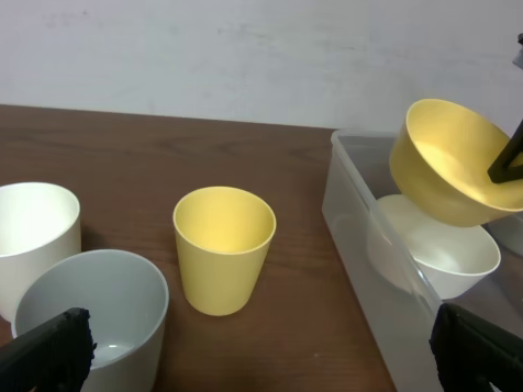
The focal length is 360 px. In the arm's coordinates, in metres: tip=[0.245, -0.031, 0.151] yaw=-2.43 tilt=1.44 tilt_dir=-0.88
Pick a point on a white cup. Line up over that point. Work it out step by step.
White cup: at (12, 232)
Spot straight below the gripper: below the picture
Gap right in the picture ≈ -0.167 m
Gap up in the picture ≈ 0.146 m
Picture right, in the arm's axes = (cos(yaw), sin(yaw)) = (cos(-2.43), sin(-2.43)) = (-0.757, -0.653)
Picture up, in the arm's axes = (-sin(yaw), cos(yaw)) = (0.653, -0.757)
Move = gap right × picture right + gap up × picture up = -0.167 × (-0.757, -0.653) + 0.146 × (0.653, -0.757) = (0.222, -0.001) m
Target = tip + move = (0.245, -0.031) + (0.222, -0.001) = (0.467, -0.032) m
Length of the move = √(0.222² + (-0.001)²) = 0.222 m
Lined up to begin with (within 0.02 m)? 0.222 ≥ 0.02, so no
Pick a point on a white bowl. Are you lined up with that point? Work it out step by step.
White bowl: at (454, 252)
Spot straight below the gripper: below the picture
Gap right in the picture ≈ 0.221 m
Gap up in the picture ≈ 0.204 m
Picture right, in the arm's axes = (cos(yaw), sin(yaw)) = (cos(-2.43), sin(-2.43)) = (-0.757, -0.653)
Picture up, in the arm's axes = (-sin(yaw), cos(yaw)) = (0.653, -0.757)
Move = gap right × picture right + gap up × picture up = 0.221 × (-0.757, -0.653) + 0.204 × (0.653, -0.757) = (-0.034, -0.299) m
Target = tip + move = (0.245, -0.031) + (-0.034, -0.299) = (0.211, -0.330) m
Length of the move = √((-0.034)² + (-0.299)²) = 0.301 m
Lined up (within 0.02 m)? 0.301 ≥ 0.02, so no
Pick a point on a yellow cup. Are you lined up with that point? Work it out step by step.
Yellow cup: at (224, 220)
Spot straight below the gripper: below the picture
Gap right in the picture ≈ -0.010 m
Gap up in the picture ≈ 0.180 m
Picture right, in the arm's axes = (cos(yaw), sin(yaw)) = (cos(-2.43), sin(-2.43)) = (-0.757, -0.653)
Picture up, in the arm's axes = (-sin(yaw), cos(yaw)) = (0.653, -0.757)
Move = gap right × picture right + gap up × picture up = -0.010 × (-0.757, -0.653) + 0.180 × (0.653, -0.757) = (0.125, -0.130) m
Target = tip + move = (0.245, -0.031) + (0.125, -0.130) = (0.370, -0.161) m
Length of the move = √(0.125² + (-0.130)²) = 0.180 m
Lined up (within 0.02 m)? 0.180 ≥ 0.02, so no
